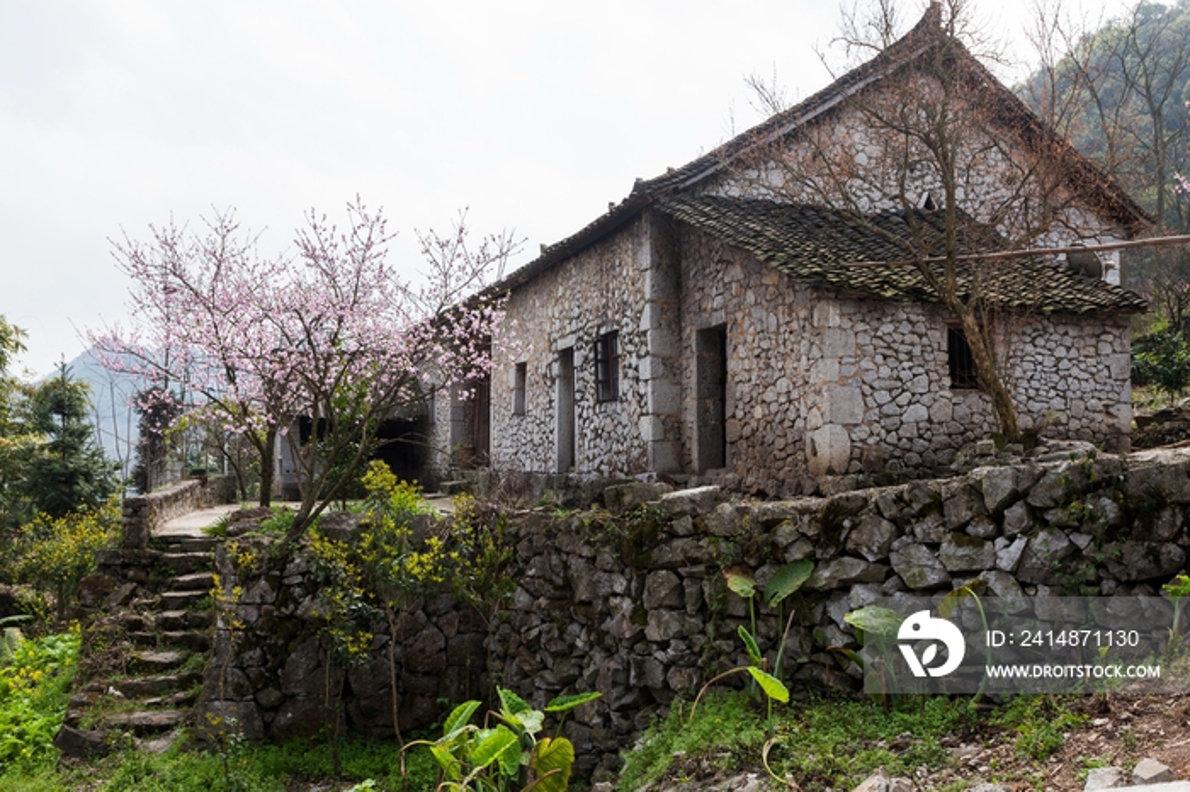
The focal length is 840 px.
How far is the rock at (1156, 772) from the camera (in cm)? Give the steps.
Endpoints: (1131, 776), (1175, 774)
Actual size ~ 15.6 cm
Apparent size = sqrt((1175 - 1131)**2 + (776 - 774)**2) = 44 px
Depth = focal length * actual size / apparent size = 840 * 15.6 / 44 = 297.8 cm
